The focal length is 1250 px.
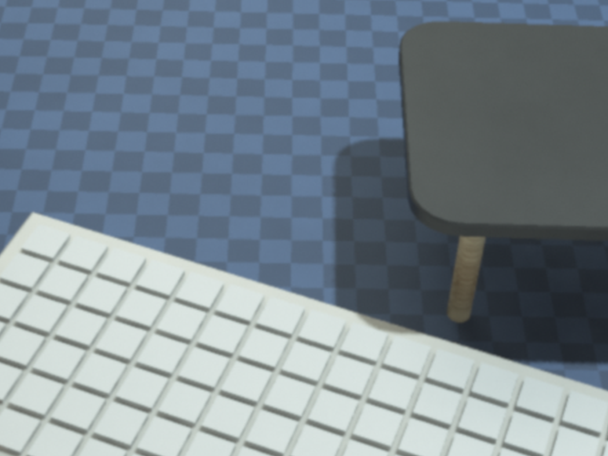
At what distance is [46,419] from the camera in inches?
19.69

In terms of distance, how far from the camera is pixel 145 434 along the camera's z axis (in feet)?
1.618

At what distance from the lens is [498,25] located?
1.954 feet

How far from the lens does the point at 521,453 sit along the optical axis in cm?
49.6

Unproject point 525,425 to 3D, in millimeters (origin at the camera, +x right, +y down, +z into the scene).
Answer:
(89, 79, 502)

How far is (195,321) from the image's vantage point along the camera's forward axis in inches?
21.01

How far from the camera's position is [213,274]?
0.557 m

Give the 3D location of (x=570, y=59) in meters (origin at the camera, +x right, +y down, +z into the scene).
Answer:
(0.123, -0.078, 0.579)

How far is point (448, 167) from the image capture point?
52.6 centimetres

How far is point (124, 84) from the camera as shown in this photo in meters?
0.668

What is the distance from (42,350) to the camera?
1.720 ft
